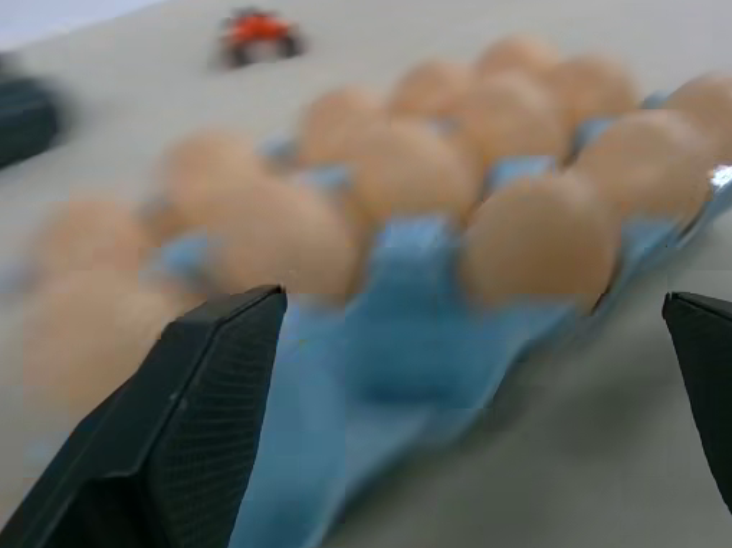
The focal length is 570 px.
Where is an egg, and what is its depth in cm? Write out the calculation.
Position in the image: (541, 240)
Edges: (465, 238), (617, 240)
Size in pixels = sqrt((617 - 465)**2 + (240 - 238)**2) = 152 px
Physical size ~ 3.8 cm
Depth = focal length * physical size / size in pixels = 570 * 3.8 / 152 = 14.2 cm
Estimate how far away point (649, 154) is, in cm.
15.6
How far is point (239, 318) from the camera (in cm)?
8.0
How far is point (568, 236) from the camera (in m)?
0.132
